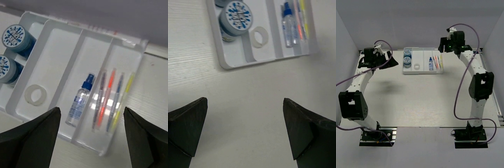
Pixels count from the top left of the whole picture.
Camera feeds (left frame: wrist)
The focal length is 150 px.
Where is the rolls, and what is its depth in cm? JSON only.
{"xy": [17, 37], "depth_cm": 35.0}
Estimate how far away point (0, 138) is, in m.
0.072
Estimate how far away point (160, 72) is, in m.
0.355
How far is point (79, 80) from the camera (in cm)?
37.9
